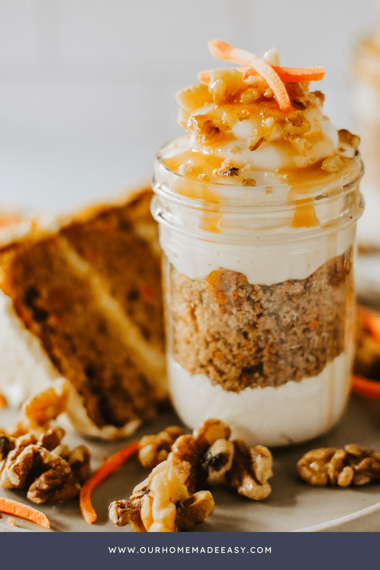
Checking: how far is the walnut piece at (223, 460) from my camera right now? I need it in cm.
roughly 31.5 centimeters
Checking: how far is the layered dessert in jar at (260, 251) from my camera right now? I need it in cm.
roughly 31.0 centimeters
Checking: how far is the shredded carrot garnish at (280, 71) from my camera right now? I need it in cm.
roughly 31.1 centimeters
